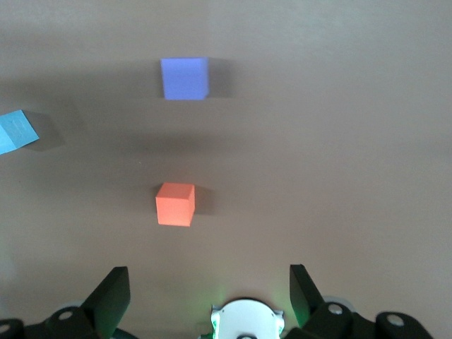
> If the blue block at (x=184, y=74) is your reference, is the orange block at (x=174, y=199) up or down in this image?
Down.
> Is the orange block at (x=174, y=199) currently positioned left of the claw?
Yes.
> Left or right: which lateral move takes the gripper toward the blue block at (x=184, y=74)?
Left.
> Would the gripper's fingertips stop short of the orange block at (x=174, y=199) on a forward move of 77 centimeters?
No.
